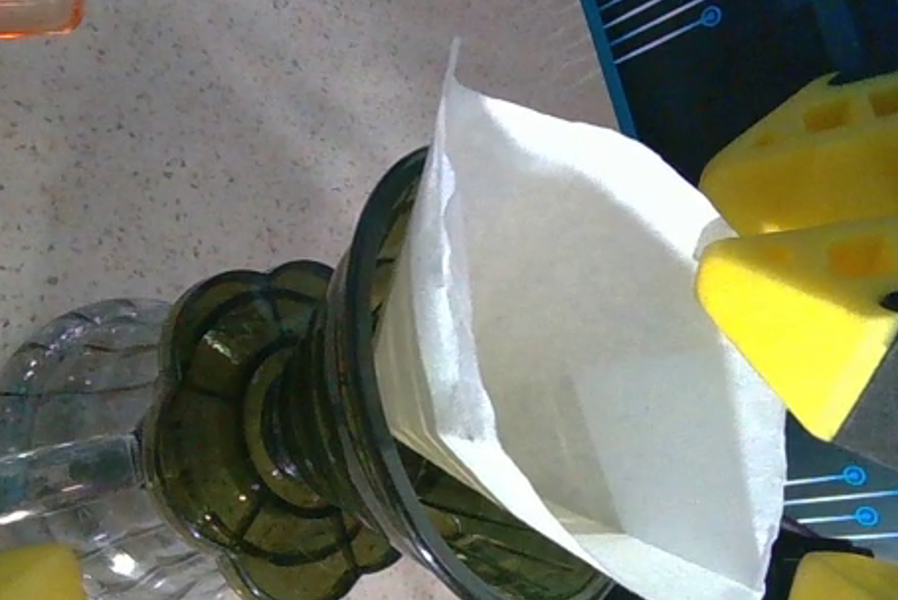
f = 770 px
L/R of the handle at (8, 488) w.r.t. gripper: left
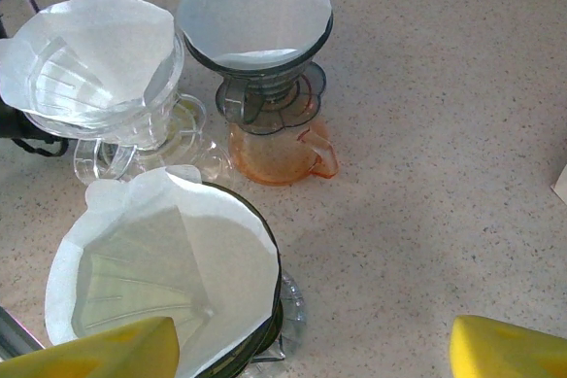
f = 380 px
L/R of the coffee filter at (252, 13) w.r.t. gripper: left
